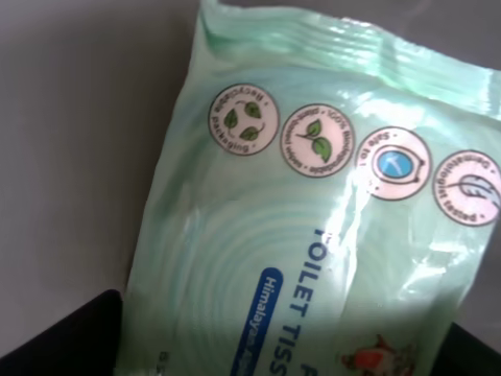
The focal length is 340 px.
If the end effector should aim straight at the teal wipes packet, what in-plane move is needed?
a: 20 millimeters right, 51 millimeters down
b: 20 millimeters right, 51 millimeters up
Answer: b
